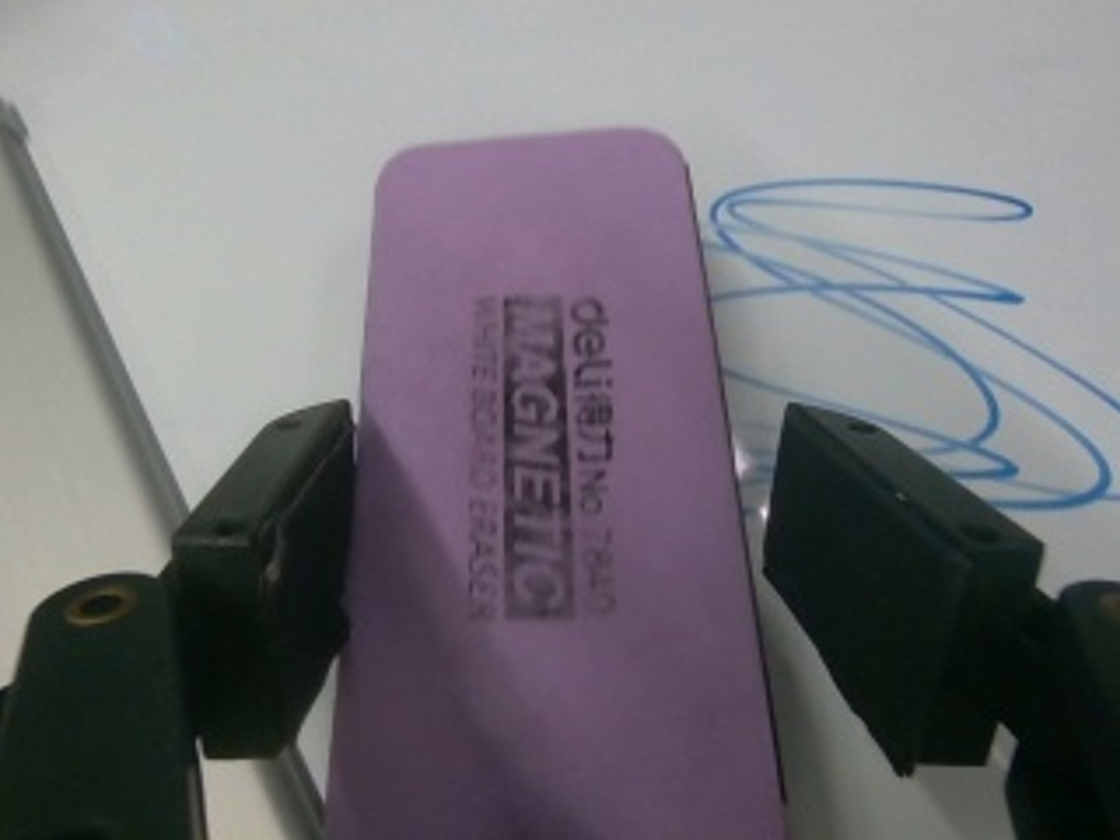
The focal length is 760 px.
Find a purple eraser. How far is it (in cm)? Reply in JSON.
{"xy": [554, 698], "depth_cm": 7.7}
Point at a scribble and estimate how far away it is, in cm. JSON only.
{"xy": [915, 306], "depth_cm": 13.7}
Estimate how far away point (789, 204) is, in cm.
14.9
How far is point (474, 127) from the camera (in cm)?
16.7
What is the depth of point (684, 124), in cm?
16.1
